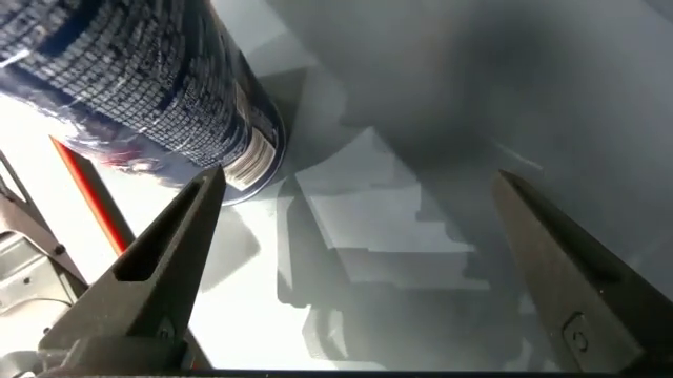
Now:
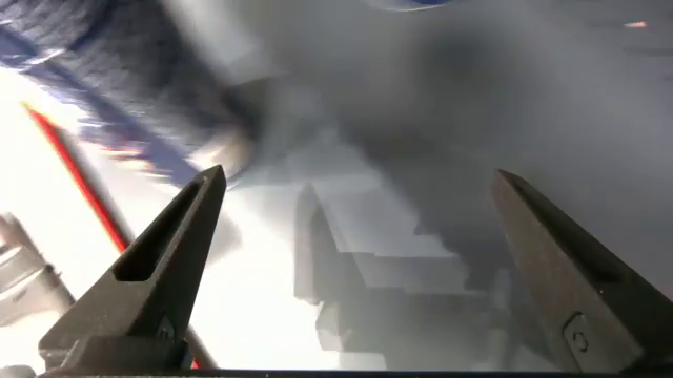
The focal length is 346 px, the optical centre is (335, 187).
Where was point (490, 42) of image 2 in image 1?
[559, 26]
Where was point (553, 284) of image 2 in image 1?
on the gripper
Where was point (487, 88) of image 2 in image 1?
[552, 82]
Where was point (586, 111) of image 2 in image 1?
out of view
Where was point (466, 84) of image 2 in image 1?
[526, 76]
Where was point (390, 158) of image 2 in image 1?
[432, 161]
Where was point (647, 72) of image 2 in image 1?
out of view
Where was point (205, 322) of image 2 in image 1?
[213, 338]
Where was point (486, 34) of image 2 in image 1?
[554, 15]
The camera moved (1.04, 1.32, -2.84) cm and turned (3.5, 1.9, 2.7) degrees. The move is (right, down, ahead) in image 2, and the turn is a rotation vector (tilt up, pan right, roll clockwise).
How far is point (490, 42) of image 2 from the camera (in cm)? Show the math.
In image 1: (559, 26)
Lens distortion: small
Without the rotation = (559, 26) rotated by (-3.5, -1.9, -2.7) degrees = (531, 44)
Parallax in x = 531 - 490 = 41 px
Pixels from centre = 531 - 335 = 196 px
Depth = (focal length * move right - pixels from centre * move ahead) / parallax = (346 * 1.04 - 196 * (-2.84)) / 41 = (359.84 - (-556.64)) / 41 = 916.48 / 41 = 22.4 cm
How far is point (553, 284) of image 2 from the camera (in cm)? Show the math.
In image 1: it moves with the camera, so can't triangulate
Estimated depth: about 8.6 cm
